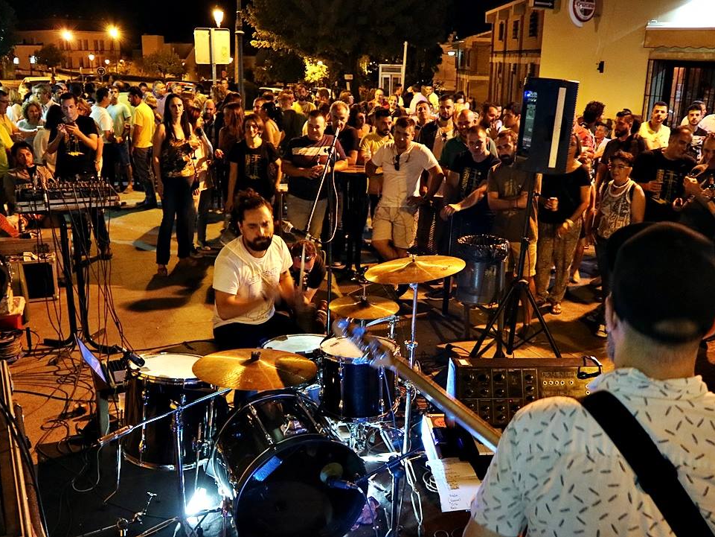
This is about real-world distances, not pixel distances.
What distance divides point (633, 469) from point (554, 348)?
385 centimetres

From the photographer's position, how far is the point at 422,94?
1836 centimetres

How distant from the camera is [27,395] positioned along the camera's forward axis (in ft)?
17.6

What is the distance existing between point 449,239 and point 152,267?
12.4 ft

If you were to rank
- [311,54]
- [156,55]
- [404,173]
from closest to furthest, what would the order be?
1. [404,173]
2. [311,54]
3. [156,55]

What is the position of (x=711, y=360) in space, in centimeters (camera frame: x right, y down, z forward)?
(330, 86, 624)

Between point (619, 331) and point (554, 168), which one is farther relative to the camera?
point (554, 168)

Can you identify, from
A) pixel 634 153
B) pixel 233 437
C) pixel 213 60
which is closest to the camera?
pixel 233 437

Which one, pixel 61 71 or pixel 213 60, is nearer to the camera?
pixel 213 60

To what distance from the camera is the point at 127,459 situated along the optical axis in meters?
4.09

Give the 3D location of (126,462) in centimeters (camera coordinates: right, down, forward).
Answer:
(-157, 131, 457)

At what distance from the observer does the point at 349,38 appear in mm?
31750

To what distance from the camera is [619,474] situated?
4.50 ft

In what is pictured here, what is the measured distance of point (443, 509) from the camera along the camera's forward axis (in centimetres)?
365

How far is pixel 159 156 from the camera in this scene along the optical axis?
27.4 ft

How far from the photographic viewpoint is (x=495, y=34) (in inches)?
1303

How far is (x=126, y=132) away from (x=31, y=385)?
8.70 metres

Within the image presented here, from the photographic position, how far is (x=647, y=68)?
15.2m

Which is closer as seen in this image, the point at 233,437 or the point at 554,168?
the point at 233,437

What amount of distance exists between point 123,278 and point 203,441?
4614 mm

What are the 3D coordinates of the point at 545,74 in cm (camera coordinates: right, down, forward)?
(550, -565, 1960)

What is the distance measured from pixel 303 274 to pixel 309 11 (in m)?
28.5

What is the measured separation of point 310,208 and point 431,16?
2854cm
